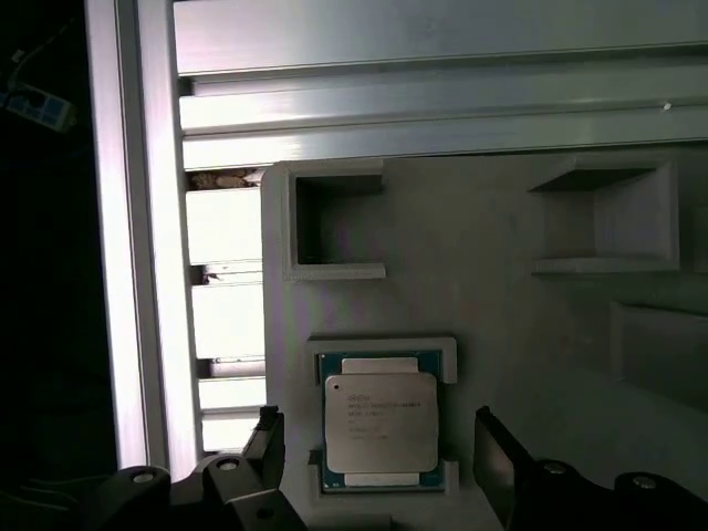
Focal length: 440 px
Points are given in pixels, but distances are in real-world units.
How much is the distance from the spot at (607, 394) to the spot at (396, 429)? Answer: About 90 mm.
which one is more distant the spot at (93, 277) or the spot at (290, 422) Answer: The spot at (93, 277).
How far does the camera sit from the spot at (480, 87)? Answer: About 182 mm.
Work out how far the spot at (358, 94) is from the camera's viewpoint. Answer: About 183 mm.
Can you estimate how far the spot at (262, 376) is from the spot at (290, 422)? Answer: About 22 mm.
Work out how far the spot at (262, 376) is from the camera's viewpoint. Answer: About 186 mm.
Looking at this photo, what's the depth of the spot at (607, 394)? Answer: About 178 mm.
